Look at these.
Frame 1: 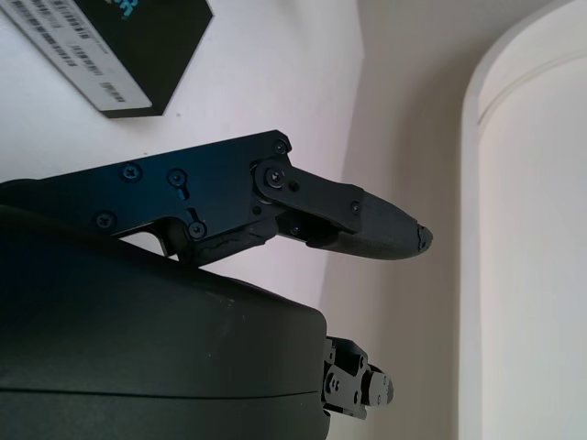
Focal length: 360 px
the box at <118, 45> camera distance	0.17m
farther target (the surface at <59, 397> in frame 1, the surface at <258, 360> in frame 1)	the surface at <258, 360> in frame 1
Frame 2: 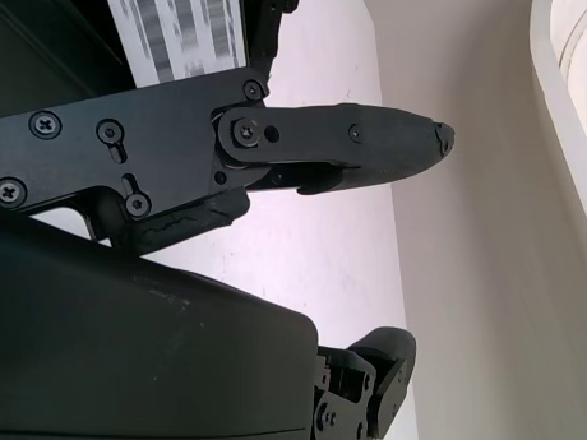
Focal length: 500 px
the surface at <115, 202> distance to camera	0.07m
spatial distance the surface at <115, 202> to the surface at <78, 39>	0.11m
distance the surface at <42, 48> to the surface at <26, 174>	0.10m
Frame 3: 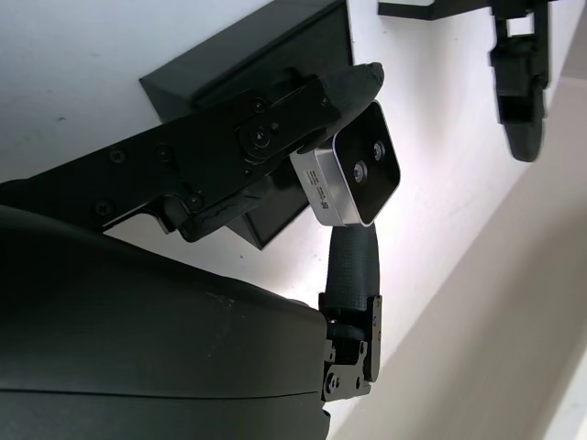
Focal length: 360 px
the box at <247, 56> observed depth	0.12m
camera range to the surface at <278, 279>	0.26m
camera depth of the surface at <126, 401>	0.05m
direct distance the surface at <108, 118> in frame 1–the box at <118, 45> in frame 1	0.06m
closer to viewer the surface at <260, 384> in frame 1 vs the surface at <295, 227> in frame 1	the surface at <260, 384> in frame 1
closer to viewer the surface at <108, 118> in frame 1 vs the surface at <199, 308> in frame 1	the surface at <199, 308> in frame 1
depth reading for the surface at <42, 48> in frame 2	0.15m
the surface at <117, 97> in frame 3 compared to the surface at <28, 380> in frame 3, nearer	the surface at <28, 380> in frame 3
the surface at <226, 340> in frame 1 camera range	0.07m
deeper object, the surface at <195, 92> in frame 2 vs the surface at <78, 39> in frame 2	the surface at <78, 39> in frame 2
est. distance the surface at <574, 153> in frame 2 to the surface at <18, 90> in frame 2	0.42m
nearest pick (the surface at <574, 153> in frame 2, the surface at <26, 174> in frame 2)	the surface at <26, 174> in frame 2
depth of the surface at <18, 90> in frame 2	0.16m
